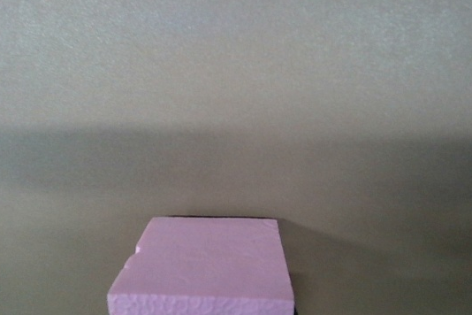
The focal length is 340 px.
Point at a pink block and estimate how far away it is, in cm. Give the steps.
Location: (200, 300)
Edges: (108, 304), (293, 304)
Span in pixels = 293 - 108 = 185 px
True span ≈ 6.1 cm
Distance = focal length * true span / span in pixels = 340 * 6.1 / 185 = 11.2 cm
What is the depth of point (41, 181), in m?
0.17
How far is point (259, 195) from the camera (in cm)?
16.3
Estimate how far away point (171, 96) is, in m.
0.15
